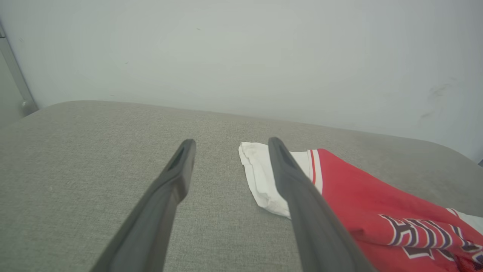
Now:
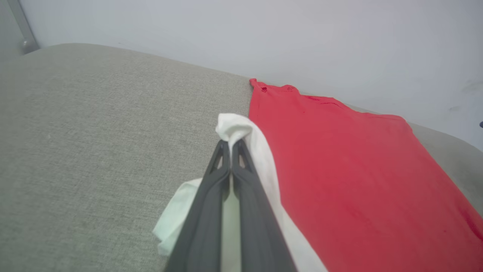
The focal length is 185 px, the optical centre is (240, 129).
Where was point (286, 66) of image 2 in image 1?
[264, 98]
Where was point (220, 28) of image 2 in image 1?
[200, 73]
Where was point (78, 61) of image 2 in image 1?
[74, 118]
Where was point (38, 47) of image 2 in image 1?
[37, 107]
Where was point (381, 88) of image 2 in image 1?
[353, 106]
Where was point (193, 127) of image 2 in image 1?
hidden
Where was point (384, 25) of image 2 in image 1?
[342, 53]
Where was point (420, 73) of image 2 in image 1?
[385, 88]
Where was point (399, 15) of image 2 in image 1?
[353, 44]
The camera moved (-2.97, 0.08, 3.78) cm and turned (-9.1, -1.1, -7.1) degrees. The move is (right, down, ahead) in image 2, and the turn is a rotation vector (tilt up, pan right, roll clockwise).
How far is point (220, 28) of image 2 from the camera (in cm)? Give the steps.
Match in image 1: (200, 73)
Lens distortion: small
Corrected for the turn = (200, 73) rotated by (9.1, 1.1, 7.1) degrees = (211, 35)
Disparity in x = 211 - 220 = -9 px, too small to triangulate
Depth by eye: about 49.0 cm
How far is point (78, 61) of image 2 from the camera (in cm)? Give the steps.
Match in image 1: (74, 118)
Lens distortion: too large to triangulate
Depth by eye: about 29.7 cm
